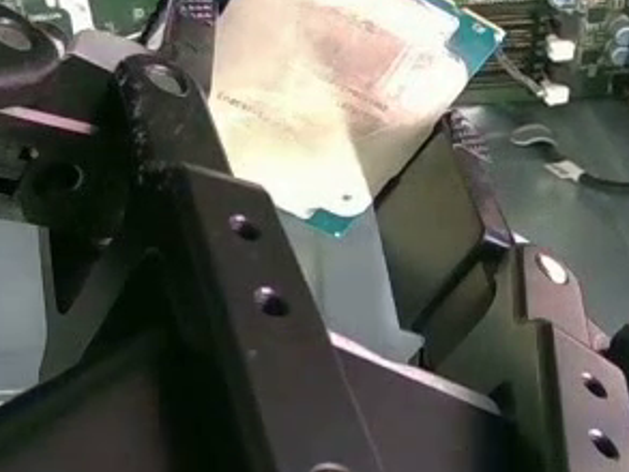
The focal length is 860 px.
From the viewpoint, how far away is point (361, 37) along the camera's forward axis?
0.448 ft

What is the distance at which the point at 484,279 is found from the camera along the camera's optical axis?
12.5 centimetres

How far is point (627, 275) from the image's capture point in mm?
284

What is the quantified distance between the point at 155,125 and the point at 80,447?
0.147 feet

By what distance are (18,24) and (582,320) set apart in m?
0.082

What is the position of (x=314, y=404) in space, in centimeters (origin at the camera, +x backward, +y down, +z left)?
(-7.1, 1.3, 0.0)

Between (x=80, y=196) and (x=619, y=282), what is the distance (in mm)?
217

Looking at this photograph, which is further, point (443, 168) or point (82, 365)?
point (443, 168)

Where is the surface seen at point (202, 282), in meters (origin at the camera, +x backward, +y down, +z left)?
(-0.078, 0.004, 0.010)

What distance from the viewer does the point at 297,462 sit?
6.5 centimetres

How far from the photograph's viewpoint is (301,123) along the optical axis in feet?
0.482

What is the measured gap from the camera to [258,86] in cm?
14.2

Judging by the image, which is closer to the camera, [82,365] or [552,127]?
[82,365]

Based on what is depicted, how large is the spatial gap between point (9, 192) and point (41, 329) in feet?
0.579

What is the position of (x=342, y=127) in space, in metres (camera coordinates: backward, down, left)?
(-0.148, -0.019, -0.005)

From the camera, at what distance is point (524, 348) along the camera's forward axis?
10.3cm

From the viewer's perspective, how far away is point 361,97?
0.144 metres

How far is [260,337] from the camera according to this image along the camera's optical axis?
0.074 meters

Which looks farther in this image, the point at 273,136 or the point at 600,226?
the point at 600,226

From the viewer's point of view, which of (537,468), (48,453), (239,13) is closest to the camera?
(48,453)

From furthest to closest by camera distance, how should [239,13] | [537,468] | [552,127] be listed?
[552,127] > [239,13] > [537,468]
